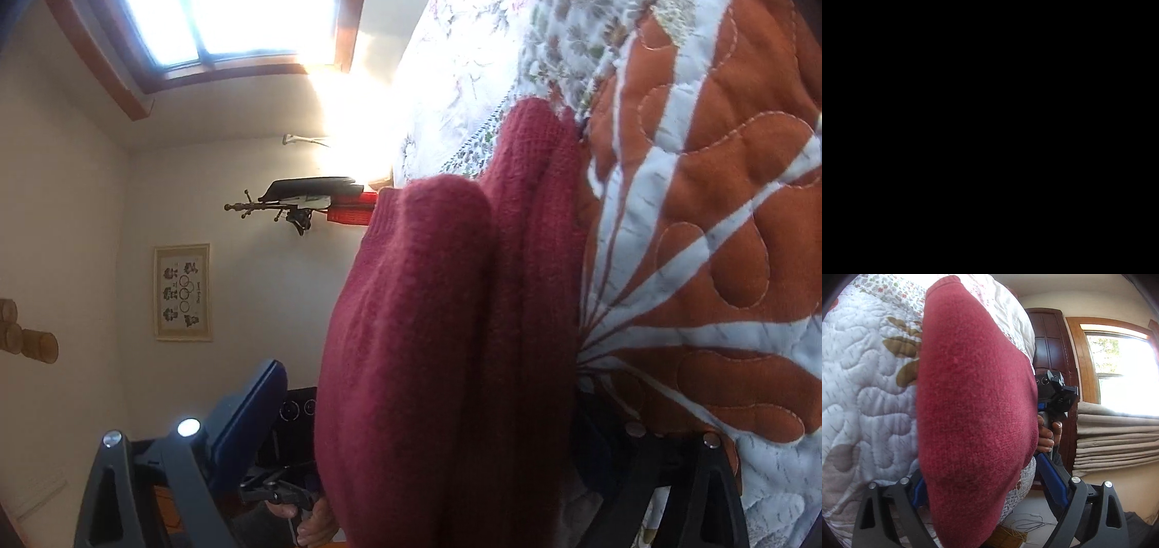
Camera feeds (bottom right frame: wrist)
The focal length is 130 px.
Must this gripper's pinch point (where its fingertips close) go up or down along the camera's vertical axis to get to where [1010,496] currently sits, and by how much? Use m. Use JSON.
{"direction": "down", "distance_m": 0.237}

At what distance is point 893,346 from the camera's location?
75 millimetres

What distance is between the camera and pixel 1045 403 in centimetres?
28.1

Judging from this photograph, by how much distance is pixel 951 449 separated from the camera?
66mm

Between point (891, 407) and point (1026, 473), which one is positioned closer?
point (891, 407)

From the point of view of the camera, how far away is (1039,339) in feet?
3.142

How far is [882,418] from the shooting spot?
68mm

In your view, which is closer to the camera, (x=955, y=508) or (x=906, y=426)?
(x=955, y=508)

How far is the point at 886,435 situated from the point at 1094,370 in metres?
1.340

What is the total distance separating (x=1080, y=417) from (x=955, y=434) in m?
0.972

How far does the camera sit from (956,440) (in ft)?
0.222

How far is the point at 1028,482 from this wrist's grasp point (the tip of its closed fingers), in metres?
0.404

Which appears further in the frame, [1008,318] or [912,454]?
[1008,318]

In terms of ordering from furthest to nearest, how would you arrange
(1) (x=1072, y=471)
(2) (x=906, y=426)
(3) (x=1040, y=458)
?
(1) (x=1072, y=471), (3) (x=1040, y=458), (2) (x=906, y=426)

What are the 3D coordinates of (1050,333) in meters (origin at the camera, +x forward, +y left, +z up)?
(0.933, -0.557, 0.783)

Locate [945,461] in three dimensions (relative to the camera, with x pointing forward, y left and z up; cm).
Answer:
(6.5, 2.5, -2.4)

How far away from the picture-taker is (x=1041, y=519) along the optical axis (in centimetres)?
91.9

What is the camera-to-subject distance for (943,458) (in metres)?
0.065

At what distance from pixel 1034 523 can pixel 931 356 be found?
59.83 inches

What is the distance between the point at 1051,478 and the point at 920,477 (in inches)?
3.92

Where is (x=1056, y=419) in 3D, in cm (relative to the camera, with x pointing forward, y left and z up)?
(27.9, -15.5, -0.5)

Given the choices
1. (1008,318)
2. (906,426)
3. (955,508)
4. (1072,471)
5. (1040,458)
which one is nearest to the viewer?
(955,508)

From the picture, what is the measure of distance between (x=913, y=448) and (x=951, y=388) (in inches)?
2.45

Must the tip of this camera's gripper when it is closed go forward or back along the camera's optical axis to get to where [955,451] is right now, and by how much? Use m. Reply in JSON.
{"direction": "back", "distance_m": 0.064}

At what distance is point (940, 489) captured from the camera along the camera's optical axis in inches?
2.55

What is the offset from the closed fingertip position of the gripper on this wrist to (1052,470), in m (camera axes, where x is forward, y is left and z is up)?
(-0.042, -0.050, -0.008)

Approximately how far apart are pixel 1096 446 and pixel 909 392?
3.541 feet
